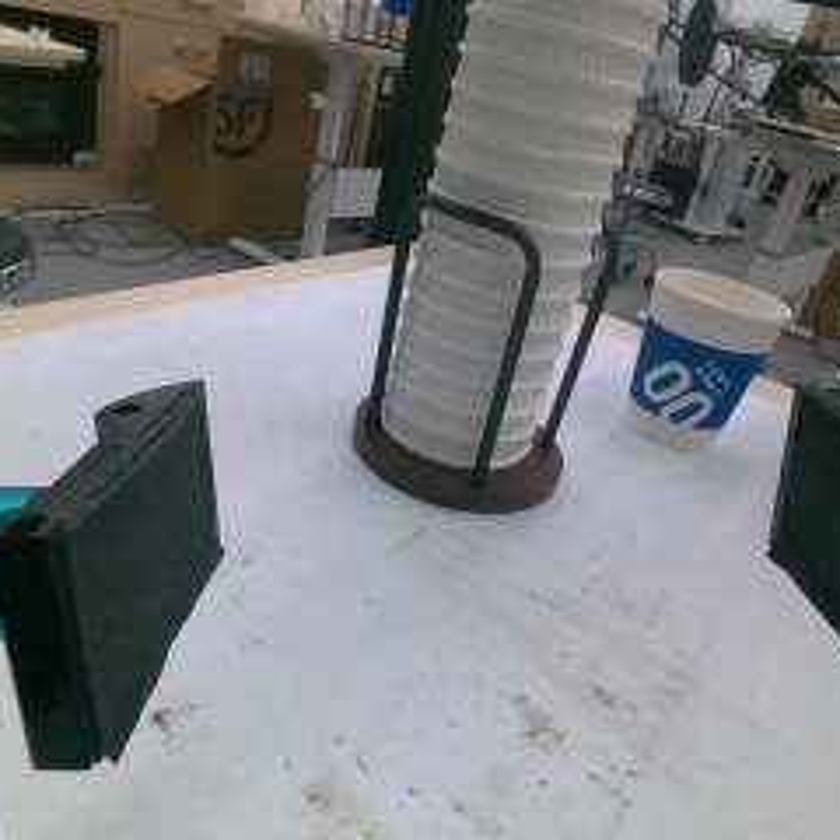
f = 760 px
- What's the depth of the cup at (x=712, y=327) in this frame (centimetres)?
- 41.4 cm
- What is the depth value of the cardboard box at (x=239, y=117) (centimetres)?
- 241.0 cm
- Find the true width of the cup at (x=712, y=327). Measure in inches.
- 2.5 in
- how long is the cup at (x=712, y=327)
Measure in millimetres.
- 108 mm
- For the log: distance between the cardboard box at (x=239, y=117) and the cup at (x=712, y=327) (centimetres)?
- 231.5 cm
